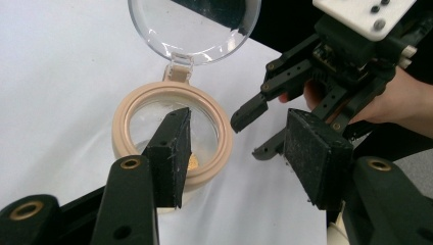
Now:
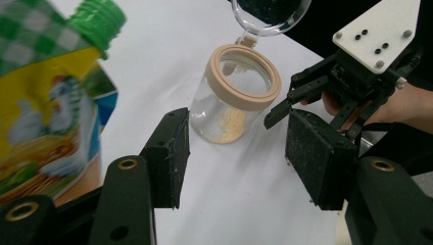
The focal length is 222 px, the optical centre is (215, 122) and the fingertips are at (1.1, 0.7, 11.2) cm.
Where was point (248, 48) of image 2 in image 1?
[180, 84]
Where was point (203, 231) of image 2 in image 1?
out of view
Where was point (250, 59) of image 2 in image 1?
[186, 100]
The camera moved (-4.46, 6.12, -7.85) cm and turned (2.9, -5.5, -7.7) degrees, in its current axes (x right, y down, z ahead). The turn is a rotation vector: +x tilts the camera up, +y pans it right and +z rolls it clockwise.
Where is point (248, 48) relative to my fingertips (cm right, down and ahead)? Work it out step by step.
In image 1: (180, 84)
Lens distortion: small
Corrected for the turn = (180, 84) rotated by (-2.9, 5.5, 7.7) degrees = (206, 93)
Shift in y = 93 − 48 = 45 px
Pixels from centre = 93 − 122 = -29 px
Depth = (focal length × move down − pixels from centre × move ahead) / shift = (222 × 6.12 − (-29) × (-7.85)) / 45 = (1358.64 − 227.65) / 45 = 1130.99 / 45 = 25.1 cm
Right of the camera = (x − centre x) × depth / focal length = (248 − 215) × 25.1 / 222 = 3.7 cm
Down from the camera = (y − centre y) × depth / focal length = (48 − 122) × 25.1 / 222 = -8.4 cm
From the fingertips = (right, down, depth) − fingertips = (3.7, -8.4, 25.1) − (1.1, 0.7, 11.2) = (2.6, -9.1, 13.9) cm
If I closed now, would that point be between the fingertips? no
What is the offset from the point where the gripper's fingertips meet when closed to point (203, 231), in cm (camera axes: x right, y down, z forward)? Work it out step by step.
In image 1: out of view, so can't triangulate
Estimated depth ≈ 22.4 cm
Right of the camera = (x − centre x) × depth / focal length = (203 − 215) × 22.4 / 222 = -1.2 cm
Down from the camera = (y − centre y) × depth / focal length = (231 − 122) × 22.4 / 222 = 11.0 cm
From the fingertips = (right, down, depth) − fingertips = (-1.2, 11.0, 22.4) − (1.1, 0.7, 11.2) = (-2.3, 10.3, 11.2) cm
If I closed now, would that point be between the fingertips? no
